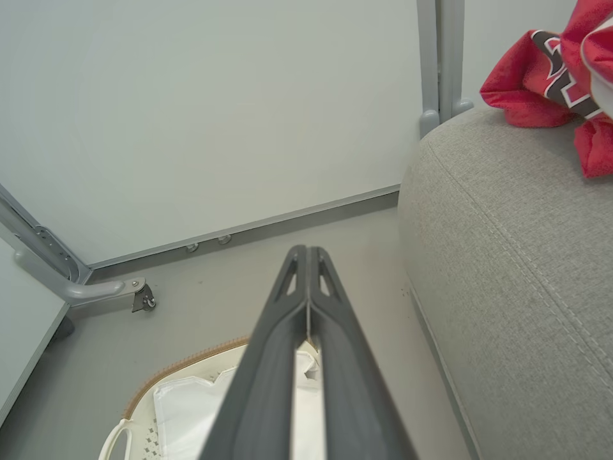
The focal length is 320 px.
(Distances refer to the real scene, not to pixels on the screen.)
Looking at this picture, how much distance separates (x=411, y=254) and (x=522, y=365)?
227 mm

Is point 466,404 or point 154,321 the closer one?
point 466,404

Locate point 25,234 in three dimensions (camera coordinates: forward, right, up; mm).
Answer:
(770, -730, -11)

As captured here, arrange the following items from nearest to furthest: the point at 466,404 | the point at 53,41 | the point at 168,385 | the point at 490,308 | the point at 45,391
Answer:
the point at 490,308 < the point at 466,404 < the point at 168,385 < the point at 53,41 < the point at 45,391

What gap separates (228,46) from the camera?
0.592 meters

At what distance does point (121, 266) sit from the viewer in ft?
3.265

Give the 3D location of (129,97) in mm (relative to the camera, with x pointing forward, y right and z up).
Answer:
(632, -358, 268)

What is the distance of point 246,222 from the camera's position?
0.838 meters

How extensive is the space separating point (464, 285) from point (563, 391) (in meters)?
0.115

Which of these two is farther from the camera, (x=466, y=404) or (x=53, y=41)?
(x=53, y=41)

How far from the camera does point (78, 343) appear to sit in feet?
2.597

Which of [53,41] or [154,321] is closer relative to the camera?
[53,41]

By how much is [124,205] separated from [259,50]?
1.645ft

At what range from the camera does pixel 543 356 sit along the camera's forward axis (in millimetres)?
198

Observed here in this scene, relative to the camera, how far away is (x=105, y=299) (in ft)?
2.576

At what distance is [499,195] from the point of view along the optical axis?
0.279m

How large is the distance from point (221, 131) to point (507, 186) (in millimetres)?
572

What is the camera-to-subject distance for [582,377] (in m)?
0.173

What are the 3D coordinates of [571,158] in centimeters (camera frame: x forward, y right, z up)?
(26.1, 21.9, 5.9)

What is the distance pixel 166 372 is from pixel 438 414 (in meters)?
0.425

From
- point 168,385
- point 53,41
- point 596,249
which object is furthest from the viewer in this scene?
point 53,41

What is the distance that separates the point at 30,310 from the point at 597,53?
1.013 metres

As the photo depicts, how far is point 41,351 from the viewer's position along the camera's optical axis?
2.234ft
